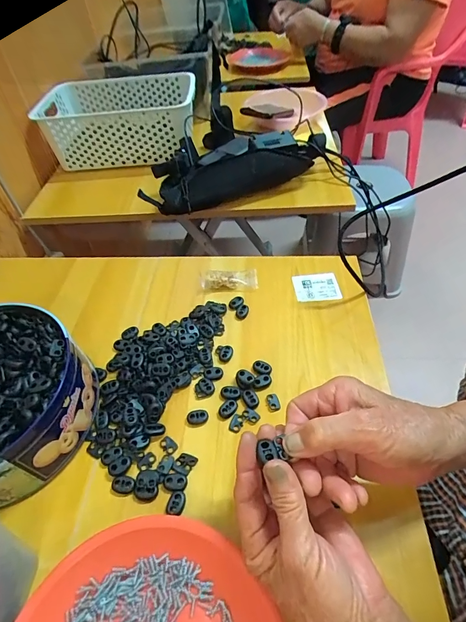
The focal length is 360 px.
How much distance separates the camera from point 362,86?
3.733 feet

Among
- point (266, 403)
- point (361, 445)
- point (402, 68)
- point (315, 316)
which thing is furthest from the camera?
point (402, 68)

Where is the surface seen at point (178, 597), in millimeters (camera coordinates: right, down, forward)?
(-41, 218, 271)

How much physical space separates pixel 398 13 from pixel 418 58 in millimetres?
169

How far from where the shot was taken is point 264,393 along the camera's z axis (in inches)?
15.10

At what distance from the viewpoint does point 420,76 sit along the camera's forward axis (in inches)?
45.40

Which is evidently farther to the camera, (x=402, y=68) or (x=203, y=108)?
(x=402, y=68)

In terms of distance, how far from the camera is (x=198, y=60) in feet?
2.61

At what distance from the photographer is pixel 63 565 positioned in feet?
0.88

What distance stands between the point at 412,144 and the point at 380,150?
280 mm

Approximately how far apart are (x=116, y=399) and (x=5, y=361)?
11.9 centimetres

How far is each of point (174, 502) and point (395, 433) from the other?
0.20m

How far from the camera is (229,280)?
48.4cm

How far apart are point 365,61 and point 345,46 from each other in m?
0.10

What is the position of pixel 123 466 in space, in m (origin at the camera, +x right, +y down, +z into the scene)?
(-0.103, 0.147, 0.335)

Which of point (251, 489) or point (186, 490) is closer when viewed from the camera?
point (251, 489)

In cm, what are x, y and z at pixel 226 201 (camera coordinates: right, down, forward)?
(-1.1, -19.4, 63.0)

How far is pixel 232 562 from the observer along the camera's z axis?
0.27 metres

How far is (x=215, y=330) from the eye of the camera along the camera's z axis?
44.1cm

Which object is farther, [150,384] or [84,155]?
[84,155]

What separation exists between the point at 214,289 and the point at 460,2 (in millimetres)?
1330

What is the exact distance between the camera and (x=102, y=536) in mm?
282

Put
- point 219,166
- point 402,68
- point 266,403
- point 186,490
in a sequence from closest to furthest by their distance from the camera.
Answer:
1. point 186,490
2. point 266,403
3. point 219,166
4. point 402,68
